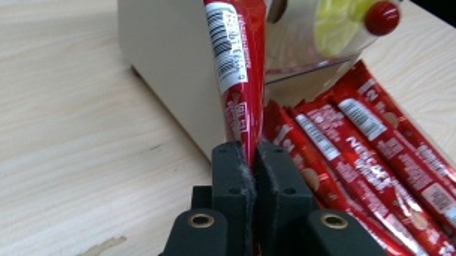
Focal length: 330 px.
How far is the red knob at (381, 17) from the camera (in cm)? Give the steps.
Physical size ≈ 1.6 cm
Opposite edges: (371, 7), (393, 29)
Apparent size = √((393 − 371)² + (29 − 7)²) = 31 px
Distance from the camera = focal length × physical size ÷ apparent size = 330 × 1.6 ÷ 31 = 17.0 cm
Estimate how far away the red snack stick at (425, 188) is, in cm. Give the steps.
Physical size ≈ 1.8 cm
Opposite edges: (417, 197), (438, 176)
Apparent size = √((438 − 417)² + (197 − 176)²) = 30 px
Distance from the camera = focal length × physical size ÷ apparent size = 330 × 1.8 ÷ 30 = 19.8 cm
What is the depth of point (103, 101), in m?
0.28
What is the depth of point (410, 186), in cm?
20.5
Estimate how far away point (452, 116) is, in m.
0.38
